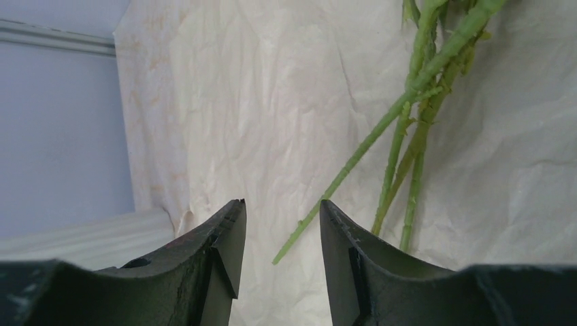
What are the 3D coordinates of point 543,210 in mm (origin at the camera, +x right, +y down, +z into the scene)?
(104, 19, 119)

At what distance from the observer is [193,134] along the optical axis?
0.36 m

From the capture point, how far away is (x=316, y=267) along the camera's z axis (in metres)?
0.23

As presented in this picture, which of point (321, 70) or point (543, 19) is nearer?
point (543, 19)

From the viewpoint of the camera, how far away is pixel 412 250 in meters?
0.16

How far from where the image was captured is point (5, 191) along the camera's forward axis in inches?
20.71

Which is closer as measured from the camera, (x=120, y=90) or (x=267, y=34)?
(x=267, y=34)

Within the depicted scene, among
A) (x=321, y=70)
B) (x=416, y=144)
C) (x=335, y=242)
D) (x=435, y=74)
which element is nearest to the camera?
(x=335, y=242)

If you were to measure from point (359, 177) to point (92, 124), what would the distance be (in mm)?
641

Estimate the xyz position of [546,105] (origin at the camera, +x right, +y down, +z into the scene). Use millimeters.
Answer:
(104, -24, 117)

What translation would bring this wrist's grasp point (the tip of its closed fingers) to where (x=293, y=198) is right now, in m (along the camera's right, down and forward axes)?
(0.008, 0.006, 0.087)

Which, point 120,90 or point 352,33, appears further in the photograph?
point 120,90

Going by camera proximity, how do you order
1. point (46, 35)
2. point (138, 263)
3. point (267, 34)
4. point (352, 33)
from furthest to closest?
point (46, 35)
point (267, 34)
point (352, 33)
point (138, 263)

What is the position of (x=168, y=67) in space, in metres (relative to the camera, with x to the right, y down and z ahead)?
(-0.167, -0.135, 0.405)

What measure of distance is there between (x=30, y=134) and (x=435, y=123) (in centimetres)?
69.7

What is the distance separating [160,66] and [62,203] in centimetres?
37.6

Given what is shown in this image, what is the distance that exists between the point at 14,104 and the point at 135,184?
0.849 ft

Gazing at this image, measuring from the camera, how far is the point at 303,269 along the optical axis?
0.24 meters

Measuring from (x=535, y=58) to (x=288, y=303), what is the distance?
235 mm

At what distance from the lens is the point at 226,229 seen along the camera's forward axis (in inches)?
3.99

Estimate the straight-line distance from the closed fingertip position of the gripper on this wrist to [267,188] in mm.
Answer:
113

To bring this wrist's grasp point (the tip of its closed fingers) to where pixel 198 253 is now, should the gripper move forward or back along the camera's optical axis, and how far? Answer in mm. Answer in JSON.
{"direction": "back", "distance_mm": 70}

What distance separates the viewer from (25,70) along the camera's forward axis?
55.6 cm

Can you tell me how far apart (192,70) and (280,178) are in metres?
0.19

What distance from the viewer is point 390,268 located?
0.07 metres

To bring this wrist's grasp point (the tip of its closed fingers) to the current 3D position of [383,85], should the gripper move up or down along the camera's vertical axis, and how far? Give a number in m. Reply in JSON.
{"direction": "up", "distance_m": 0.067}

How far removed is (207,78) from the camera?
31.9 centimetres
